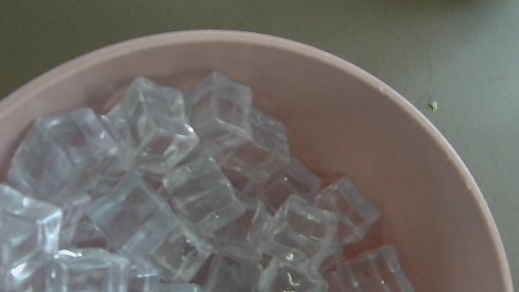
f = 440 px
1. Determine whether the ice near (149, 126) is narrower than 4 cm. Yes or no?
yes
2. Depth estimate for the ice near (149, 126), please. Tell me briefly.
Depth: 14.6 cm.
